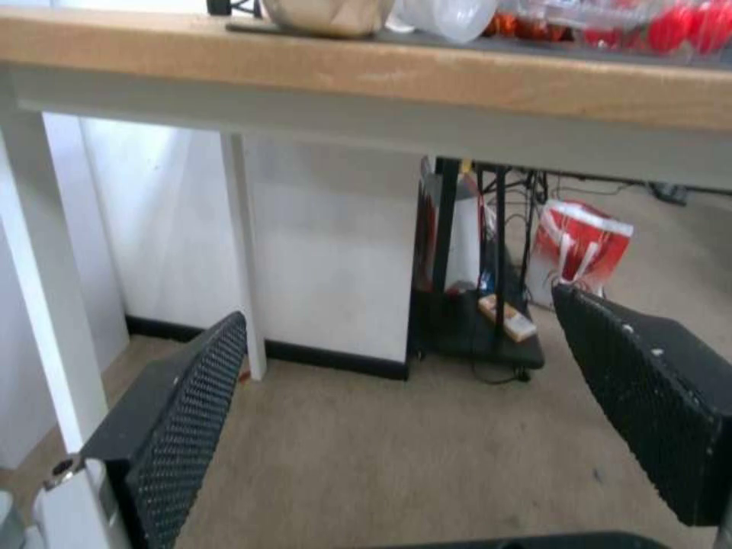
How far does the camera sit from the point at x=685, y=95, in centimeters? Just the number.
19.5

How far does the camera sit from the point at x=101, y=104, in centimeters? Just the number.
28.5

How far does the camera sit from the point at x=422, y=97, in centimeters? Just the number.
21.6

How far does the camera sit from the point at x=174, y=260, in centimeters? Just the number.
108.0

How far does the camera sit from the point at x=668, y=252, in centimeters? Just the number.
188.1

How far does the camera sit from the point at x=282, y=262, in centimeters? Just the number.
103.2

